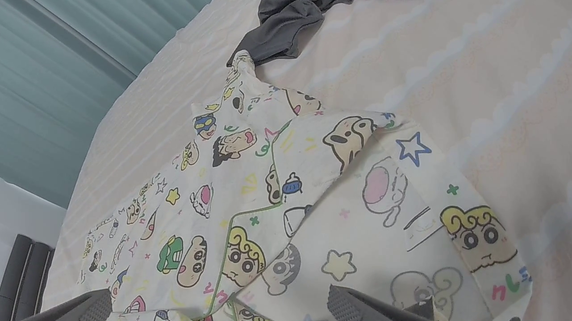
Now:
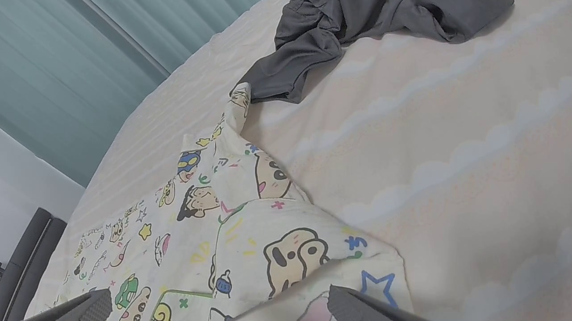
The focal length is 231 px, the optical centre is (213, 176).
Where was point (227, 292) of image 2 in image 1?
[297, 189]
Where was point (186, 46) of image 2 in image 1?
[149, 46]
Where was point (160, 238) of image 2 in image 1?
[195, 193]
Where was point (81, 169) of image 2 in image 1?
[54, 188]
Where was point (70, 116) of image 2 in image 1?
[37, 133]
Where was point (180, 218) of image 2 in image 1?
[216, 164]
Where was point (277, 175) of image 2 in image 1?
[308, 98]
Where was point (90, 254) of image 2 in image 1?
[106, 245]
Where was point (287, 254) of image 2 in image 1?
[344, 134]
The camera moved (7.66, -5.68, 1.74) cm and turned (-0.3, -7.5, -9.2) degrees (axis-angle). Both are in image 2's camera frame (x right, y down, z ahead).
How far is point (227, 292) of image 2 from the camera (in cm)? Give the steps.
Same point in image 1: (297, 189)
Lens distortion: too large to triangulate
Depth by eye ≈ 14.6 cm
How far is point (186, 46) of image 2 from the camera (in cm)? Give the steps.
Same point in image 1: (149, 46)
Lens distortion: too large to triangulate
Depth by eye ≈ 130.9 cm
